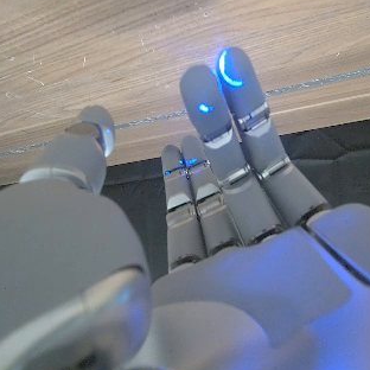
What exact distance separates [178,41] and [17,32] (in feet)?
0.440

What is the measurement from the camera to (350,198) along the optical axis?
548 millimetres

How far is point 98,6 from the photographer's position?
216 millimetres

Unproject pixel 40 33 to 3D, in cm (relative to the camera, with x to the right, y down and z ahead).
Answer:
(-11.9, -11.8, 24.4)

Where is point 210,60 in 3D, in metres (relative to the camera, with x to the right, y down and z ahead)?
(0.030, -0.127, 0.296)

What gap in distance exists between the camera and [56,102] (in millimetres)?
375

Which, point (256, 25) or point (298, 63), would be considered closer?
point (256, 25)

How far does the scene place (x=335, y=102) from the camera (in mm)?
435

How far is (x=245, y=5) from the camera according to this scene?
0.709ft

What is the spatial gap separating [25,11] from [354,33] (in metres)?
0.297

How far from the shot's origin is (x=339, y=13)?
22.8 centimetres

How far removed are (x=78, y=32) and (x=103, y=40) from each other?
0.021 meters

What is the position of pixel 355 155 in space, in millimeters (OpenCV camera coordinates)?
(385, -60, 553)

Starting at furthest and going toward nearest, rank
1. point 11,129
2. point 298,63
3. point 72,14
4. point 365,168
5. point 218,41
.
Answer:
point 365,168 → point 11,129 → point 298,63 → point 218,41 → point 72,14

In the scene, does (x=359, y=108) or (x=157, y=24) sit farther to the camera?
(x=359, y=108)

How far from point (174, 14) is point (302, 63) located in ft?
0.557

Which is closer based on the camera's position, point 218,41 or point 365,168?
point 218,41

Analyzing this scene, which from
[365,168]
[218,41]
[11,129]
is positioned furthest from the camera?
[365,168]

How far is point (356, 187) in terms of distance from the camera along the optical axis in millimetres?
545

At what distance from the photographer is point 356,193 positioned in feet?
1.784

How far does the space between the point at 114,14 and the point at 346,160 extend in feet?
1.787

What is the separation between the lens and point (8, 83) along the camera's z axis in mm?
323

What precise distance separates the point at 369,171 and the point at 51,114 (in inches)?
24.19
